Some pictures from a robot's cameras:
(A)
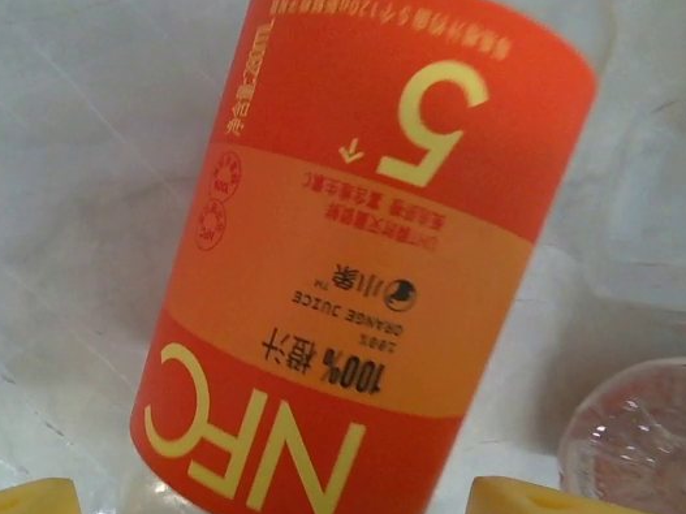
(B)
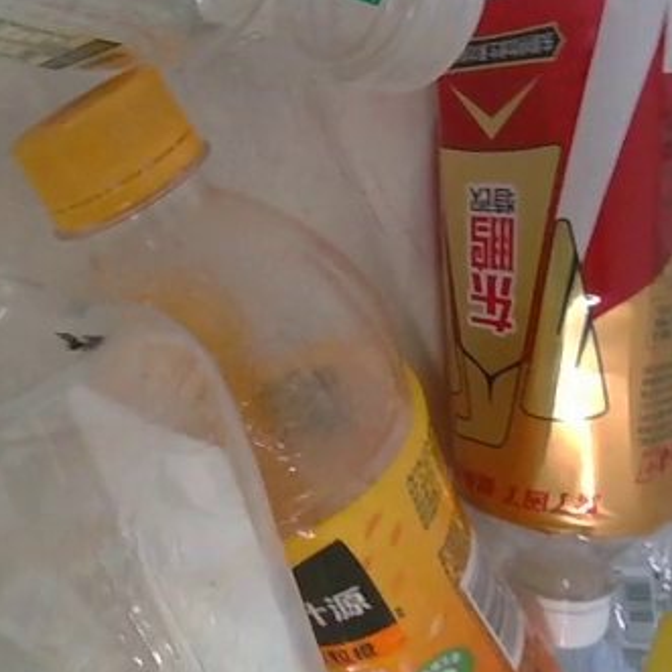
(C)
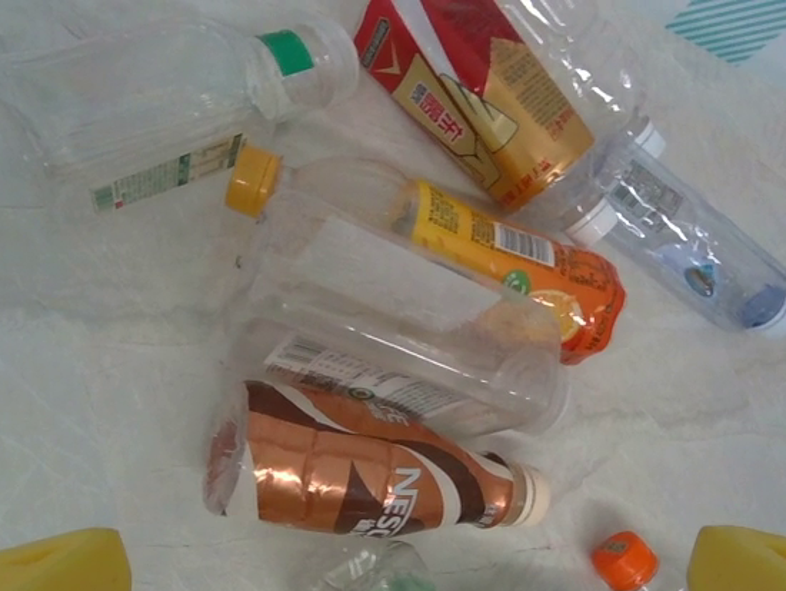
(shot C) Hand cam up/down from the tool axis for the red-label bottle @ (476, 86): Up.
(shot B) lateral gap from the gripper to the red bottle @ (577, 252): Right: 7.8 cm.
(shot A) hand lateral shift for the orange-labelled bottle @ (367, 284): Right: 1.2 cm.
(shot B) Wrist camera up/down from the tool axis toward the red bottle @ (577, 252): Up.
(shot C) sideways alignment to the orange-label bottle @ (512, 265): Right: 5.2 cm.
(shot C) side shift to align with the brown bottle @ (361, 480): Left: 1.7 cm.
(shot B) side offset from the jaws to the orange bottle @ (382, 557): Right: 2.7 cm.
